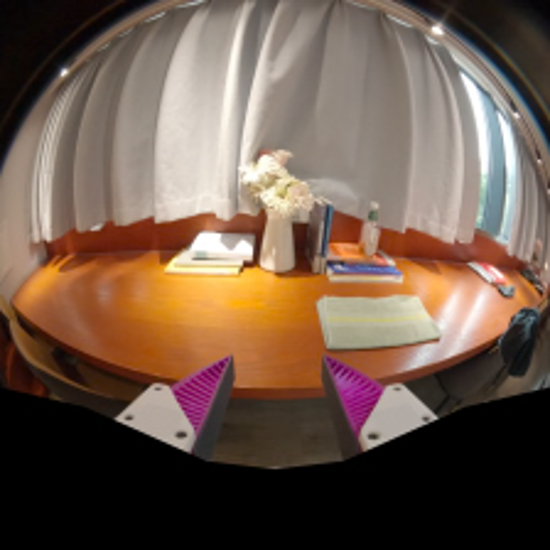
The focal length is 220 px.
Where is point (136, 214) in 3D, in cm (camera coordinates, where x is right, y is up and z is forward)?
(-55.2, 23.6, 69.7)

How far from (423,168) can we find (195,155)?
3.051 feet

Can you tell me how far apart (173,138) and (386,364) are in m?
0.890

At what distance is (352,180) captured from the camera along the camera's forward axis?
763 millimetres

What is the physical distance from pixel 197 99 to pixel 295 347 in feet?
2.804

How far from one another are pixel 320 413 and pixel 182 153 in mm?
1348

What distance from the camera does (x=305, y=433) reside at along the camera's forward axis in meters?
0.862

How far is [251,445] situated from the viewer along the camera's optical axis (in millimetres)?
794

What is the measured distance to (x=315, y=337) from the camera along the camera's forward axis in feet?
1.559

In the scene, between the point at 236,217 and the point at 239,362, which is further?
the point at 236,217

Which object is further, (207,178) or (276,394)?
(207,178)

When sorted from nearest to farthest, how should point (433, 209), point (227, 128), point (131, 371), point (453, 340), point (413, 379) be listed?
point (131, 371)
point (413, 379)
point (453, 340)
point (227, 128)
point (433, 209)

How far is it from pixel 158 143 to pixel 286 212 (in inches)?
19.31

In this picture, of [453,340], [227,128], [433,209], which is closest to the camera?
[453,340]

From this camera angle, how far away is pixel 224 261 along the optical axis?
732 millimetres

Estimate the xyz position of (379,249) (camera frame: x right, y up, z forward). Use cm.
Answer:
(46.8, 11.4, 88.6)

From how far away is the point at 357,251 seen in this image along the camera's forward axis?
0.788 metres

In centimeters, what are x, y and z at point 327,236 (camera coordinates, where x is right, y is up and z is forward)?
(16.8, 12.1, 67.1)

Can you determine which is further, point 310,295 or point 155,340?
point 310,295

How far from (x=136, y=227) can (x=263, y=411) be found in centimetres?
113.1

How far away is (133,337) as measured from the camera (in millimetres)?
430

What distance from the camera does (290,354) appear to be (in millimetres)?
429

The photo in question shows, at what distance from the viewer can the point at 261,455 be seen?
745 millimetres
